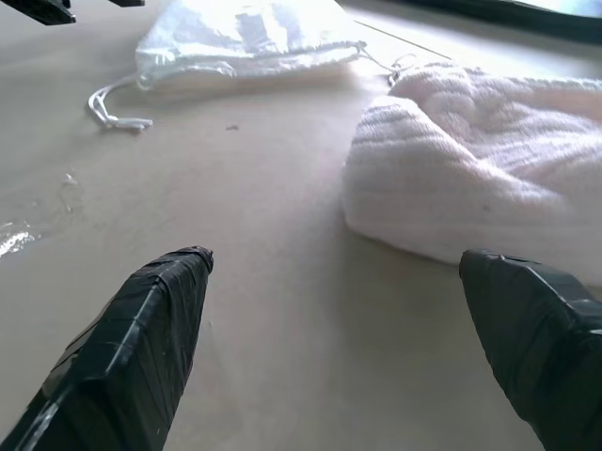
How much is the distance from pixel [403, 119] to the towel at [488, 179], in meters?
About 0.05 m.
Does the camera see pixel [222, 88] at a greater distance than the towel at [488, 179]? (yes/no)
yes
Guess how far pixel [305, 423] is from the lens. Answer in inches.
5 in from the camera.
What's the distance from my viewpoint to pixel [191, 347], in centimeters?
The depth is 9 cm.
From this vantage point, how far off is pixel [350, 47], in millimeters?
312 mm, roughly.
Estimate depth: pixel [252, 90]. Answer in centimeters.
Roughly 31 cm from the viewpoint.
